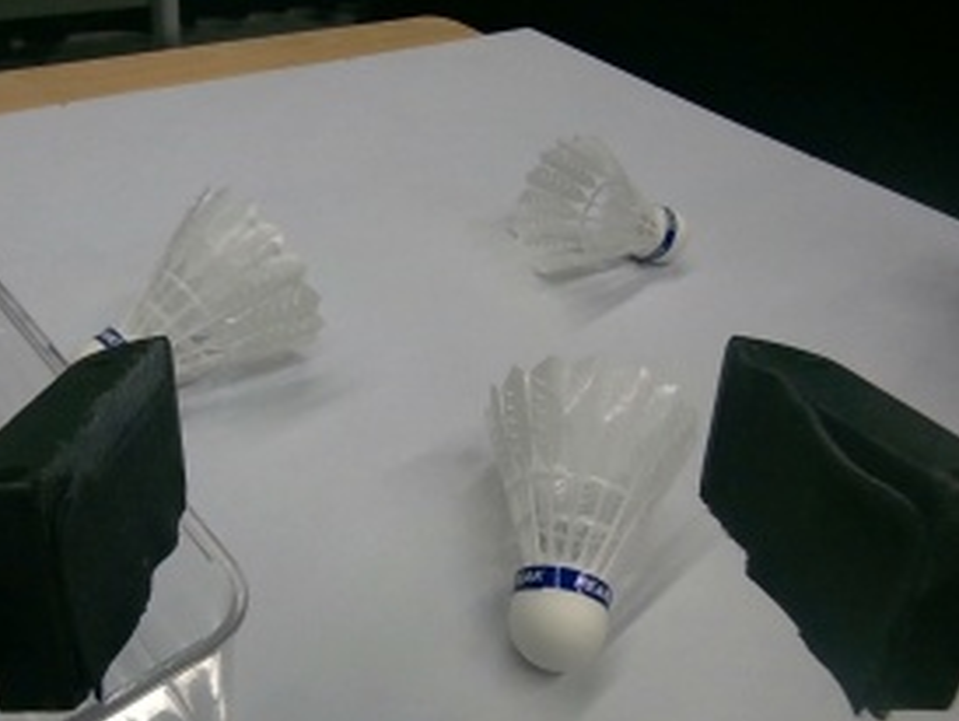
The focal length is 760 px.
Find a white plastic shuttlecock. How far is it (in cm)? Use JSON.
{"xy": [589, 421], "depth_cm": 21.1}
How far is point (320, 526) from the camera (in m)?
0.229
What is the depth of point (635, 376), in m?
0.215
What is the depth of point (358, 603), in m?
0.212
